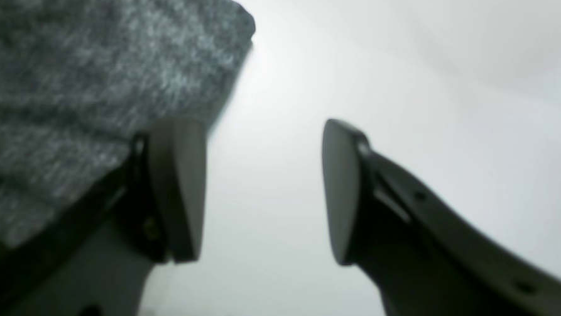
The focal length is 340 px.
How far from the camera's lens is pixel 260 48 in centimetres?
23.6

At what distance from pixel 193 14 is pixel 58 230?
0.181 meters

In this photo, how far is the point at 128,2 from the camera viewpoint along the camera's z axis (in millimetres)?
200

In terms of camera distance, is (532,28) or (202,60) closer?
(202,60)

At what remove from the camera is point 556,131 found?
0.259 m

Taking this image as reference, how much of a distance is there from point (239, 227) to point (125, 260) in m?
0.114

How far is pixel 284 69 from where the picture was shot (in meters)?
0.234

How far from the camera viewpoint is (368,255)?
0.090m

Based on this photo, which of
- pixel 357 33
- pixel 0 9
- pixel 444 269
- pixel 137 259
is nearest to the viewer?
pixel 444 269

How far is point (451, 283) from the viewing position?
0.202 ft

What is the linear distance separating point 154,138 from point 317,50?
0.186 meters

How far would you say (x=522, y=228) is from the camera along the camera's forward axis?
0.736 feet

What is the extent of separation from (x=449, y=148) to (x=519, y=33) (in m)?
0.135

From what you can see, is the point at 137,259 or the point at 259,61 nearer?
the point at 137,259

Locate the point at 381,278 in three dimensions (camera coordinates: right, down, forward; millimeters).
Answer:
(24, 29, 84)

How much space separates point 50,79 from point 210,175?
10.0cm

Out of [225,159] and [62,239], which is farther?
[225,159]

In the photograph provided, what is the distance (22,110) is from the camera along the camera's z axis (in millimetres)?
171

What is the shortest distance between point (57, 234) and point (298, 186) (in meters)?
0.150

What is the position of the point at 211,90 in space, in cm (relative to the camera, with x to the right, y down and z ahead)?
(-4.2, -4.0, 20.6)

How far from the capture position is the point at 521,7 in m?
0.300

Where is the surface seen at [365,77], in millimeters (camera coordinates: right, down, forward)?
(59, -56, 245)

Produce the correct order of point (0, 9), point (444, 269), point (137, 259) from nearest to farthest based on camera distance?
point (444, 269) < point (137, 259) < point (0, 9)
